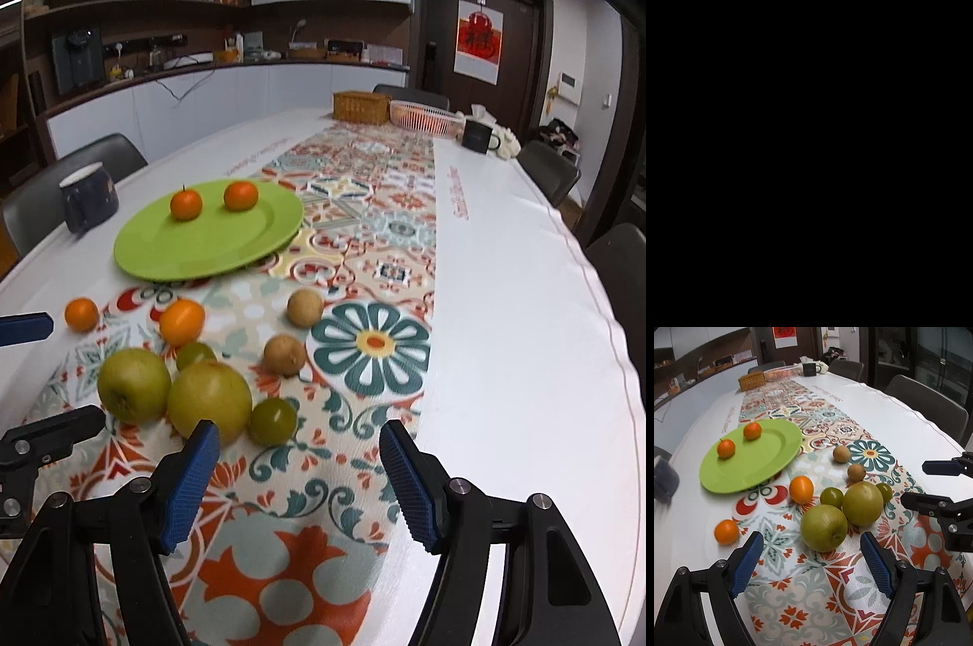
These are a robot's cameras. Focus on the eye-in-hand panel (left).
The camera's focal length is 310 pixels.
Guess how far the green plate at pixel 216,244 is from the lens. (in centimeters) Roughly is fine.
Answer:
about 30 centimeters
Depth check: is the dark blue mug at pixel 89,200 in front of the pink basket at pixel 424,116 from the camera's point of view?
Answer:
yep
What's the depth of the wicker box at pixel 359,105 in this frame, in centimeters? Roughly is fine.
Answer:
about 77 centimeters
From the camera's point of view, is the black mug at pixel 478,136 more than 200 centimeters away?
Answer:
nope
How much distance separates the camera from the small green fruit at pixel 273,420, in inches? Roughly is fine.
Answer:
about 6 inches
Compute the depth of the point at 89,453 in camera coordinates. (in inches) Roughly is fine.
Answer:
about 6 inches
